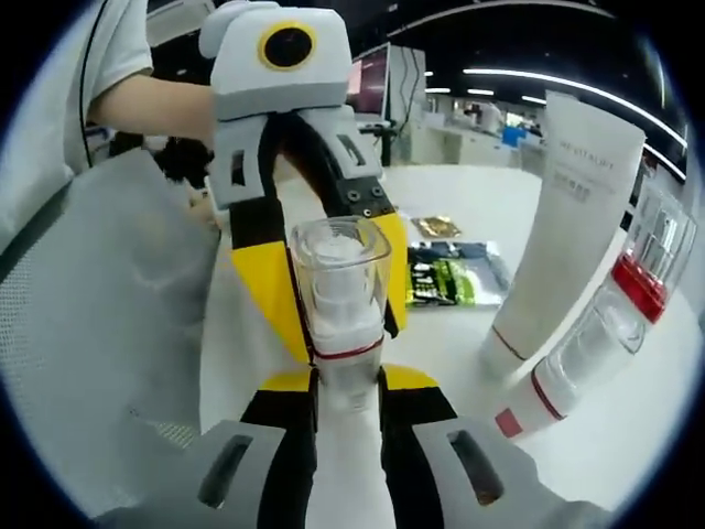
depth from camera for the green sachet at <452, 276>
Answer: Maybe 23.3 cm.
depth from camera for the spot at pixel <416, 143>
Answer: Maybe 309.9 cm.
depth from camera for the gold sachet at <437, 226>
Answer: Maybe 32.9 cm.
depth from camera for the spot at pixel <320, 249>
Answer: Maybe 7.0 cm.
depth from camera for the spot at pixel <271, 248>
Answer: Maybe 8.1 cm.
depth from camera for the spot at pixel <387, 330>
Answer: Maybe 9.1 cm.
